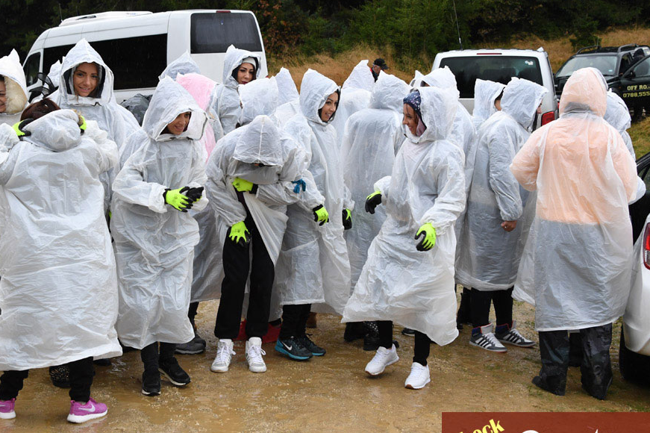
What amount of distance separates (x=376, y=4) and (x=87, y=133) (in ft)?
61.4

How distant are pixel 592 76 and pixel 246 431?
8.41 ft

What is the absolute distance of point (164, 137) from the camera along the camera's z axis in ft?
13.6

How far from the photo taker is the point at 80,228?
3587 millimetres

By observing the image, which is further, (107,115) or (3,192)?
(107,115)

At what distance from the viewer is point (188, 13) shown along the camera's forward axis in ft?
43.7

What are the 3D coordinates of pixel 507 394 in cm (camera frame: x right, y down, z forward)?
(98, 96, 437)

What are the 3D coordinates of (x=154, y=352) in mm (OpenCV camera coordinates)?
(-899, 716, 4160)

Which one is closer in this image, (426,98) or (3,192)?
(3,192)

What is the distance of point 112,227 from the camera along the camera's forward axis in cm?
411

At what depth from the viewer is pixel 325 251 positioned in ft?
16.4

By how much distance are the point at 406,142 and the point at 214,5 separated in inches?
843

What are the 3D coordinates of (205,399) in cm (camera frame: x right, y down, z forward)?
(-62, 95, 413)

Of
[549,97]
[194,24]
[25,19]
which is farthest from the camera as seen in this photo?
[25,19]

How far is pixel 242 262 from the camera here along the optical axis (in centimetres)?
459

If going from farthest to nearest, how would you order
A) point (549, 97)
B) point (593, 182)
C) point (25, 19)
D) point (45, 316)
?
1. point (25, 19)
2. point (549, 97)
3. point (593, 182)
4. point (45, 316)

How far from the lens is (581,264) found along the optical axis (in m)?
4.27

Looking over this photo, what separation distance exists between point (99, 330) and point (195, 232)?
0.82 metres

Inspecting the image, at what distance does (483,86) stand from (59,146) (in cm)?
343

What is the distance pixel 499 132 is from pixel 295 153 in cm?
138

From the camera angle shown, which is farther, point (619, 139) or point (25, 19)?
point (25, 19)

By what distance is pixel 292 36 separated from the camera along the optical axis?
75.6 ft

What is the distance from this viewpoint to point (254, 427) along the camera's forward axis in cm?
377
